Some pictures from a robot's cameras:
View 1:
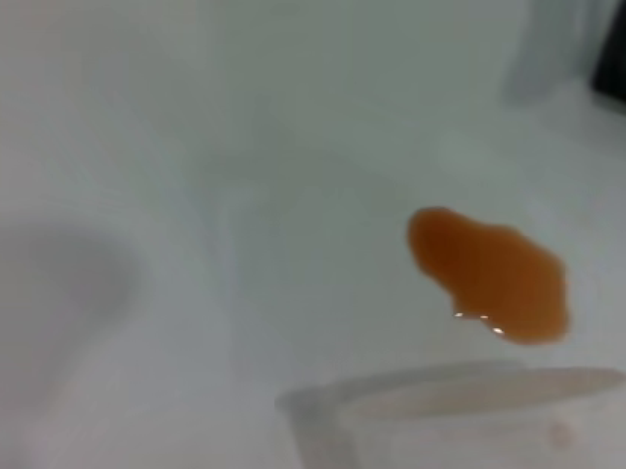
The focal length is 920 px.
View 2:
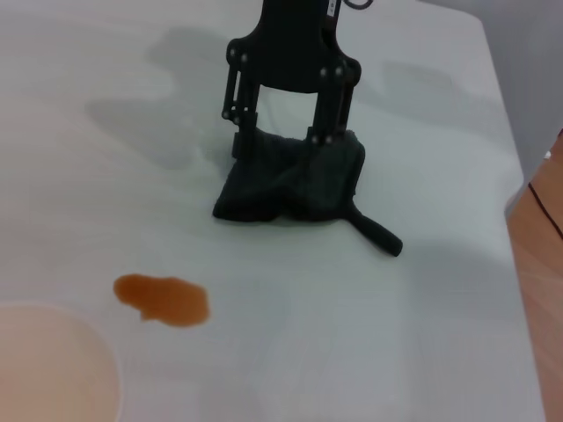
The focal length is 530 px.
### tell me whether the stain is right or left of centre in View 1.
right

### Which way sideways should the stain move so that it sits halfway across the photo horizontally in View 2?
right

